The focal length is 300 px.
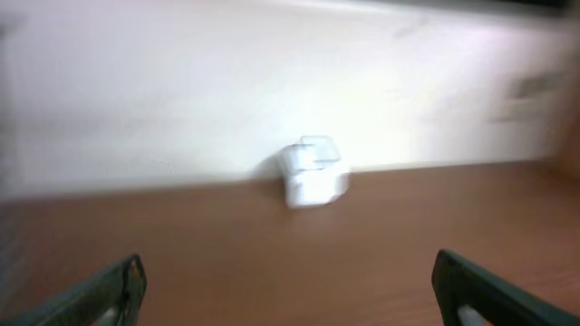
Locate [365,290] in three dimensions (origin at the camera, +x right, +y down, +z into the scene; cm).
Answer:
(9.3, 15.7, 36.4)

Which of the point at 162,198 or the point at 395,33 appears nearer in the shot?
the point at 162,198

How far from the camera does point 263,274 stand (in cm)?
37.7

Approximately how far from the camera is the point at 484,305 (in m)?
0.070

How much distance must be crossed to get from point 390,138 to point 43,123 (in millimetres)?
722

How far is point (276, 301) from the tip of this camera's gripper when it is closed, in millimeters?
275

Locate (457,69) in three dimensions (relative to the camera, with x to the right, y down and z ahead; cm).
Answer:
(41.1, -23.3, 71.9)

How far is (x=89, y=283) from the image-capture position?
0.072m

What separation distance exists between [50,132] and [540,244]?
86.4cm

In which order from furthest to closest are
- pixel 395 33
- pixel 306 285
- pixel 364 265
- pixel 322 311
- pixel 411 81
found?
1. pixel 411 81
2. pixel 395 33
3. pixel 364 265
4. pixel 306 285
5. pixel 322 311

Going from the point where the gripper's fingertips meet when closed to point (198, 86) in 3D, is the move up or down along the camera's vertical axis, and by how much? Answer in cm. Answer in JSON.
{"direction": "up", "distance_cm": 18.2}

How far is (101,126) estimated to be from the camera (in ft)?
1.777

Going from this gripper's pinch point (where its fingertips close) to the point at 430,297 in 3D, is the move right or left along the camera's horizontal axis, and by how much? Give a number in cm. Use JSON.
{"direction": "right", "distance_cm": 17.3}

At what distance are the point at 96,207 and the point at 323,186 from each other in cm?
39.6

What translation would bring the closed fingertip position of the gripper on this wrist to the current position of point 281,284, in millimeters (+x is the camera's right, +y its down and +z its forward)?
(-10, 117, 269)

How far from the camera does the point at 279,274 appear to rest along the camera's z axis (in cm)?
37.9

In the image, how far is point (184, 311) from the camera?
31.9 centimetres

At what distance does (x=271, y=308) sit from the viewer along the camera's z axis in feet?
1.082

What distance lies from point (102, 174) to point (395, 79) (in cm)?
65.8

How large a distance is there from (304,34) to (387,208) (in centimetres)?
37.6

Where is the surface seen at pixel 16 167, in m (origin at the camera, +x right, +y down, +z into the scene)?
(-0.495, 0.008, 0.526)

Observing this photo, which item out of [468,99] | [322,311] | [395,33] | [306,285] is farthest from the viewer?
[468,99]

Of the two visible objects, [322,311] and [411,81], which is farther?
[411,81]

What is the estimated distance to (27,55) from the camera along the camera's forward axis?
0.473 meters

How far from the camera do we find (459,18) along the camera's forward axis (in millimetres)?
670

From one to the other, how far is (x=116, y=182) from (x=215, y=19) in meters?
0.367

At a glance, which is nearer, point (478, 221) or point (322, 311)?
point (322, 311)
